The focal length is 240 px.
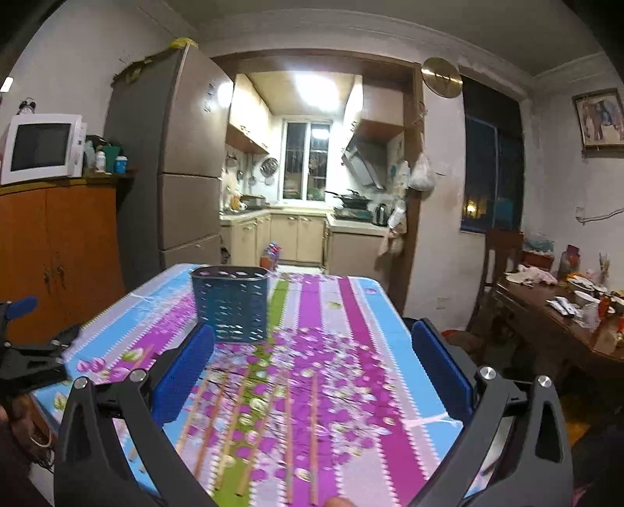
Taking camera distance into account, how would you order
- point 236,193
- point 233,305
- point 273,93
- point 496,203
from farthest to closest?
point 236,193 > point 273,93 > point 496,203 > point 233,305

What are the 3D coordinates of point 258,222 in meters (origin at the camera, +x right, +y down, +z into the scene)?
(-0.629, -0.409, 2.674)

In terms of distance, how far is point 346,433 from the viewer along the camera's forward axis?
0.844 feet

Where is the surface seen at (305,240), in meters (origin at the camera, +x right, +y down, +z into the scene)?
(-0.115, -0.240, 3.363)

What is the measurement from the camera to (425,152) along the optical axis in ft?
4.577

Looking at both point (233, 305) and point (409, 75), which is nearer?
point (233, 305)

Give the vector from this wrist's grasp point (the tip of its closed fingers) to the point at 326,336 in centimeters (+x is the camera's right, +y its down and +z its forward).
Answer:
(2.6, 13.2, 36.4)

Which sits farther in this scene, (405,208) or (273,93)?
(273,93)

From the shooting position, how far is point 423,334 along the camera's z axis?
10.3 centimetres

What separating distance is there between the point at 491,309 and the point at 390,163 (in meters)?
1.618

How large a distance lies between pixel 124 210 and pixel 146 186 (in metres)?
0.209

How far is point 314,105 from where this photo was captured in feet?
9.487

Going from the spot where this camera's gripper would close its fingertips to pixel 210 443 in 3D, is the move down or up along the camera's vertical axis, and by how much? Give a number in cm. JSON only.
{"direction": "down", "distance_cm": 19.9}

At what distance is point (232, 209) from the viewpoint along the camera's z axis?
3.020m

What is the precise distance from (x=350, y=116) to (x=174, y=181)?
2.083 meters

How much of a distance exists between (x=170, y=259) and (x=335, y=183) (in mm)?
3059

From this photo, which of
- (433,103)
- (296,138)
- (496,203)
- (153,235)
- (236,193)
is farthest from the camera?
(296,138)

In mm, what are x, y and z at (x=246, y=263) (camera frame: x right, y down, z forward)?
(-684, 56, 2366)

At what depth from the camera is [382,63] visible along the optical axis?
1260mm

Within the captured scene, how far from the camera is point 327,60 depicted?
131.5cm

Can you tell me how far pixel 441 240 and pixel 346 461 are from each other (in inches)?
64.65

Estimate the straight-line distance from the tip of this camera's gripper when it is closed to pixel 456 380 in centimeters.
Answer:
8.0

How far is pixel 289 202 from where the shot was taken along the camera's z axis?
3.777 m

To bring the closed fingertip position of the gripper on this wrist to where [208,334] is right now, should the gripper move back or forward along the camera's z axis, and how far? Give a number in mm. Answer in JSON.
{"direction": "back", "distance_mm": 18}

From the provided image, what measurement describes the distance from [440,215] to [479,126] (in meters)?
0.909

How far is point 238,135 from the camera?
227.7cm

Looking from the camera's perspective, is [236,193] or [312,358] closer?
[312,358]
